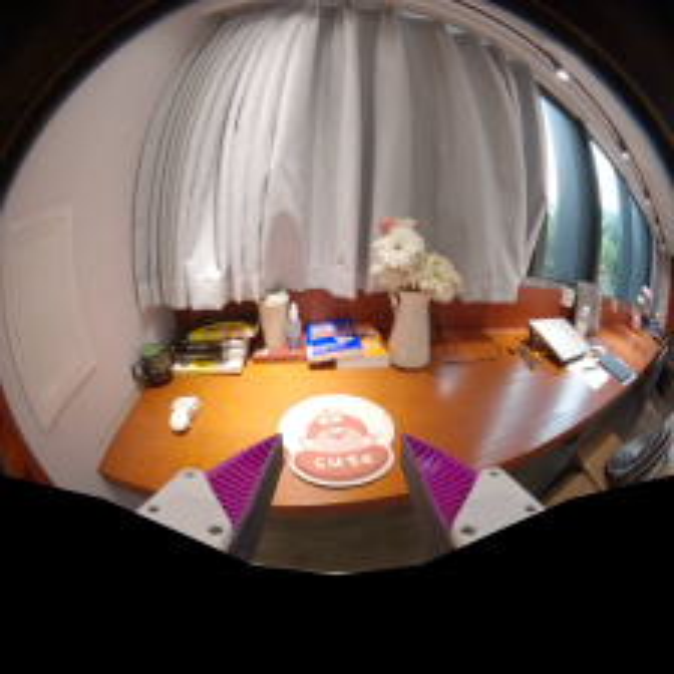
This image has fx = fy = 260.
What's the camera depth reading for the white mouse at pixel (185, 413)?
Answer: 475mm
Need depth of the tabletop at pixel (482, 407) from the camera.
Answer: 548mm
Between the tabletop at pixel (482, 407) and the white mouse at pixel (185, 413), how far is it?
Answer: 678mm
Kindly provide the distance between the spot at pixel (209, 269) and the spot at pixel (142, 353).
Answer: 296mm
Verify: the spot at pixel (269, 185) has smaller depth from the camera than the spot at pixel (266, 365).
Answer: yes
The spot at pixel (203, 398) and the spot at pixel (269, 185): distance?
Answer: 539mm
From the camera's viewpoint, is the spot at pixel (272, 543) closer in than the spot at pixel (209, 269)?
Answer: no
